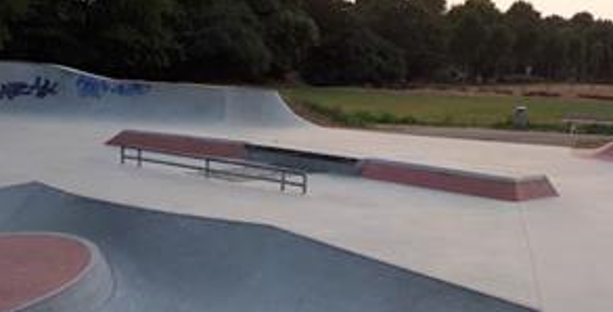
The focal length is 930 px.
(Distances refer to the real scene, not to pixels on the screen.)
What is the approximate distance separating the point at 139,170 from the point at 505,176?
634 centimetres

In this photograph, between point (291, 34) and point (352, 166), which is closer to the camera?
point (352, 166)

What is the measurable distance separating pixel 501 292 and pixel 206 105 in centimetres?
2014

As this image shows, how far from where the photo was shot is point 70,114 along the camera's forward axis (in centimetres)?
2812

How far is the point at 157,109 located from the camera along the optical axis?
1102 inches

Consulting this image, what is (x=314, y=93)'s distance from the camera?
53.2 m

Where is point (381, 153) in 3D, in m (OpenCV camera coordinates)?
(1.52, -0.04, 18.78)

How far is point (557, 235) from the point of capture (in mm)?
11249

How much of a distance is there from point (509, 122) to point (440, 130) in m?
4.51

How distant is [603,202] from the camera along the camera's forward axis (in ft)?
45.8

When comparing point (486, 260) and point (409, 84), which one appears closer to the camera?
point (486, 260)

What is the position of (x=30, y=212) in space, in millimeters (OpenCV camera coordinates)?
(-3425, 709, 11761)

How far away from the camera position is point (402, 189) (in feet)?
46.9

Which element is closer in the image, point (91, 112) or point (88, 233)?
point (88, 233)

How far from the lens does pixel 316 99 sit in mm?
44794

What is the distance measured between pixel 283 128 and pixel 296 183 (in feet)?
37.8

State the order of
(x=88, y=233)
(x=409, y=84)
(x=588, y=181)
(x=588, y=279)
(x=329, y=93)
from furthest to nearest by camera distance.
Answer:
(x=409, y=84) → (x=329, y=93) → (x=588, y=181) → (x=88, y=233) → (x=588, y=279)

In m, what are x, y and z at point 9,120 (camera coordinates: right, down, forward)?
(-8.14, -0.95, 26.17)

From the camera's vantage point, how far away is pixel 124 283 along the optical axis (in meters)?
9.23

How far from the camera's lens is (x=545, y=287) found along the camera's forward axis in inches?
343

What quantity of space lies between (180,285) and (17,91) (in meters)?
22.0

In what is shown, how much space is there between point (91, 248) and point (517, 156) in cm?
1246

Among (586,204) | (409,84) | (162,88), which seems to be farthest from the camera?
(409,84)
